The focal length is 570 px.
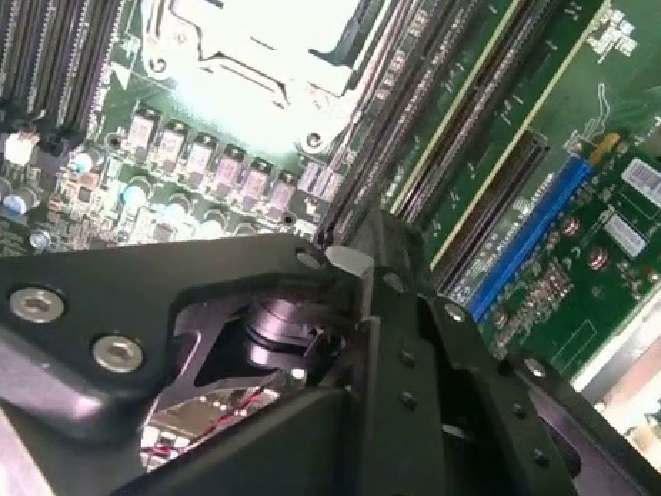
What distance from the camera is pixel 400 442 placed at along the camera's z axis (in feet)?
0.247

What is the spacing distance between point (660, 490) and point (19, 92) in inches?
8.24

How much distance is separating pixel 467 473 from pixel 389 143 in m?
0.132

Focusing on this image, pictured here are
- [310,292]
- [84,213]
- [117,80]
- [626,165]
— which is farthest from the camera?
[84,213]

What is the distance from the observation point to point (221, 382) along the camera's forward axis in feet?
0.349

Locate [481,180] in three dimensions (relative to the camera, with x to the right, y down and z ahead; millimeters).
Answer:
(49, -22, 183)

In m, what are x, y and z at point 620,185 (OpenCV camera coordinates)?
(0.088, -0.019, 0.170)

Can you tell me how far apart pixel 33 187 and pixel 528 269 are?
0.597ft

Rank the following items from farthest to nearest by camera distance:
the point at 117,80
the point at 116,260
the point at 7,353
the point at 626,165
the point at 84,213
1. the point at 84,213
2. the point at 117,80
3. the point at 626,165
4. the point at 116,260
5. the point at 7,353

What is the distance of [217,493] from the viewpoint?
0.064m

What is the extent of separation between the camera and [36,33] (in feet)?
0.601

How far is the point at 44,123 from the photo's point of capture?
0.633ft

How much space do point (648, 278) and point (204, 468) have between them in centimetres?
12.3

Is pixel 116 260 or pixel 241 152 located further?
pixel 241 152

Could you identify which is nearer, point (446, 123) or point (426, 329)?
point (426, 329)

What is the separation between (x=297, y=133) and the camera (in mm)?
197

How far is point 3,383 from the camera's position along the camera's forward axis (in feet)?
0.224

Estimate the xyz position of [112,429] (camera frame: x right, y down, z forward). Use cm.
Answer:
(-2.7, 2.2, 6.9)

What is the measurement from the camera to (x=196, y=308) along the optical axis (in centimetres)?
9.2

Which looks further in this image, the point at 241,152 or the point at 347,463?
the point at 241,152

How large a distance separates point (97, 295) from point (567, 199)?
0.163m

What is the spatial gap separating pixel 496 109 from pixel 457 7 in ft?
0.112

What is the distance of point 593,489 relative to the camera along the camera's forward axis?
0.101m
